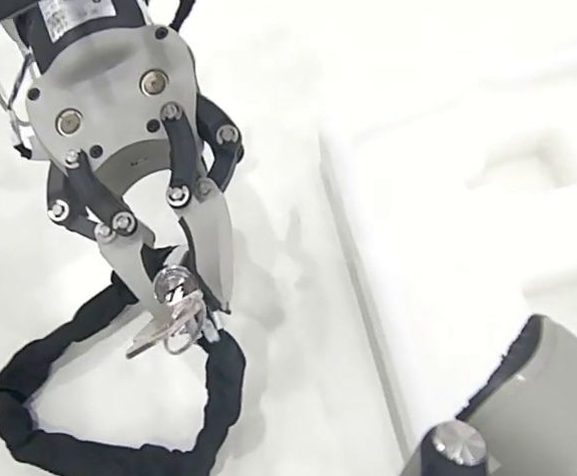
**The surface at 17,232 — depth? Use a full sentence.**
From where the picture was taken, the surface at 17,232 is about 38.2cm away.

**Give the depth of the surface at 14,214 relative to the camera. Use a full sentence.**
The surface at 14,214 has a depth from the camera of 39.1cm.

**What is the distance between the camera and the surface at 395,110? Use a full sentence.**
The camera is separated from the surface at 395,110 by 32.3cm.

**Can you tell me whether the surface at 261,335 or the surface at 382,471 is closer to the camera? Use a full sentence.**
Of the surface at 261,335 and the surface at 382,471, the camera is closer to the surface at 382,471.

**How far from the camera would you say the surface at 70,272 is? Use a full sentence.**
The surface at 70,272 has a depth from the camera of 35.5cm.

